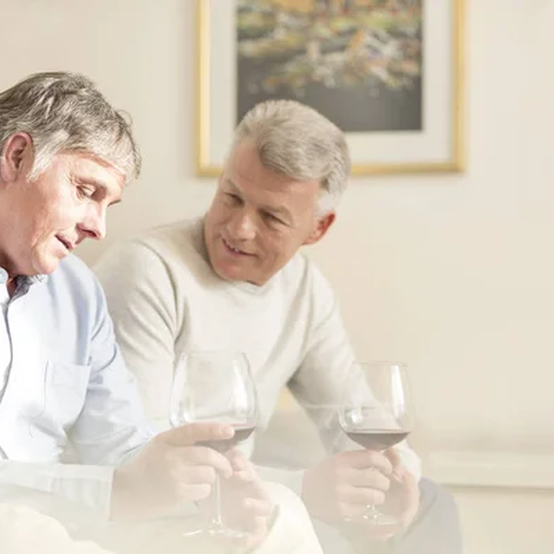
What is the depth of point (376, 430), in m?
1.29
